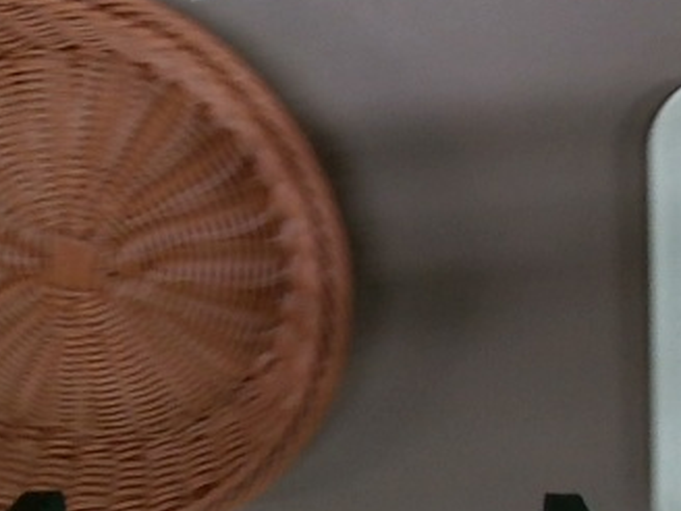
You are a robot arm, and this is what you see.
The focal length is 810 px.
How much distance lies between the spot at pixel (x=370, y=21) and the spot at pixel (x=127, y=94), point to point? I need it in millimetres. roughly 124 millimetres
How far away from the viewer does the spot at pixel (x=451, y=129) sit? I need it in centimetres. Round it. roughly 40 centimetres
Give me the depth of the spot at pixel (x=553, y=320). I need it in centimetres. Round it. roughly 43 centimetres
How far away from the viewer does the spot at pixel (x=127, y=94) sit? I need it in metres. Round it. roughly 0.40 metres
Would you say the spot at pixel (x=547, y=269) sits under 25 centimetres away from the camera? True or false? false
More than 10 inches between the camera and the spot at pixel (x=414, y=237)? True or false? true
